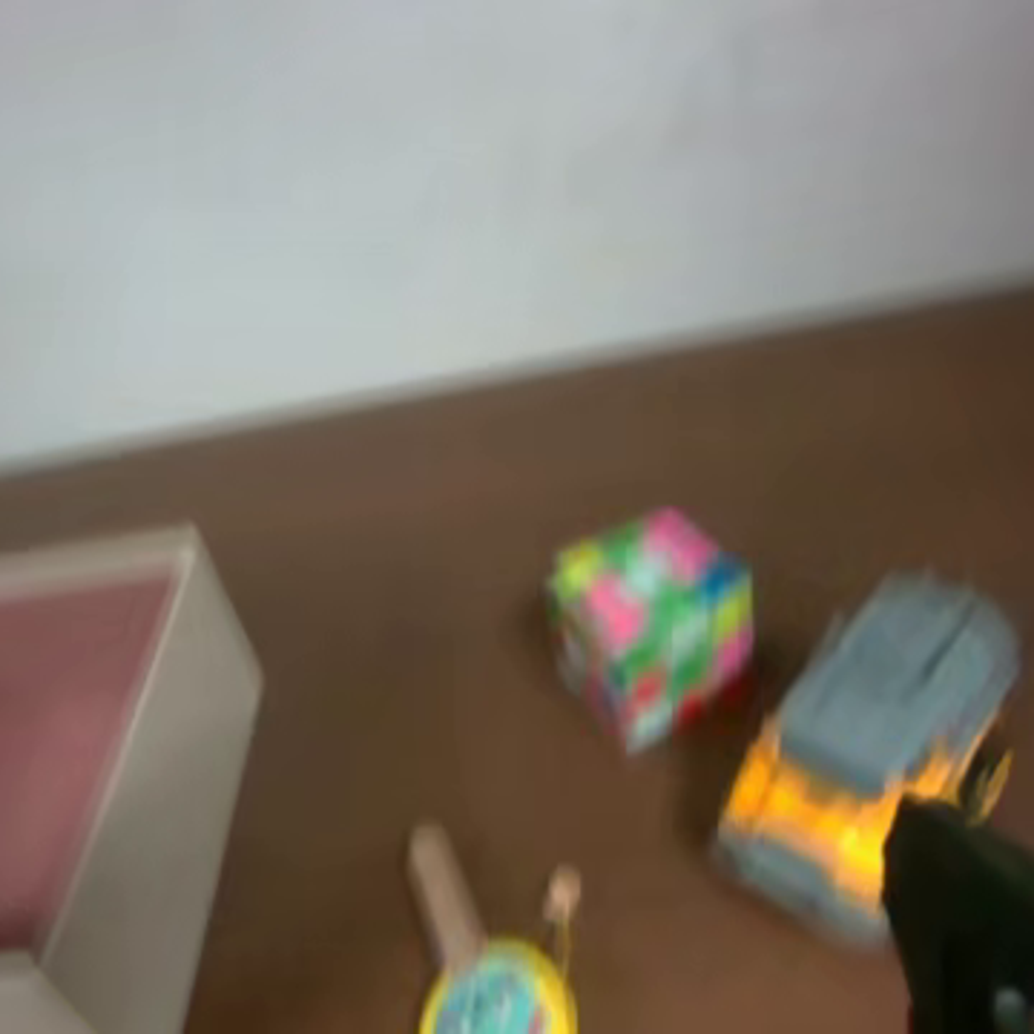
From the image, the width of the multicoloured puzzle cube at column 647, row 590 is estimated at 3.2 inches.
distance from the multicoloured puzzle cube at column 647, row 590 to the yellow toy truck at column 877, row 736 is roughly 4.0 inches
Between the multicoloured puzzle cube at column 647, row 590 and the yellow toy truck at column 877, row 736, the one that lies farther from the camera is the multicoloured puzzle cube.
